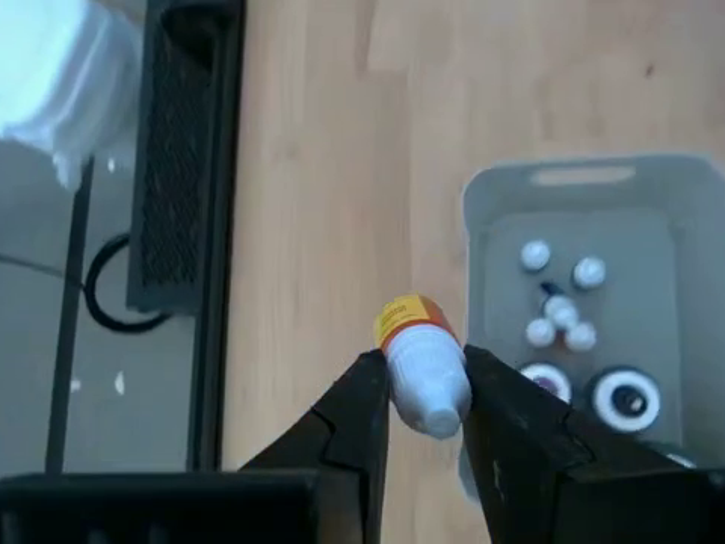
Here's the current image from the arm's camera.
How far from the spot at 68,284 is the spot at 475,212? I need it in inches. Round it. Best guess: 64 inches.
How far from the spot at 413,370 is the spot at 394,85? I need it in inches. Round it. Best guess: 14 inches.
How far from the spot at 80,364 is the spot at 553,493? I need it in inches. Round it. Best guess: 68 inches.
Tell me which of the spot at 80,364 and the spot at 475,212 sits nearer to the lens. The spot at 475,212 is closest.
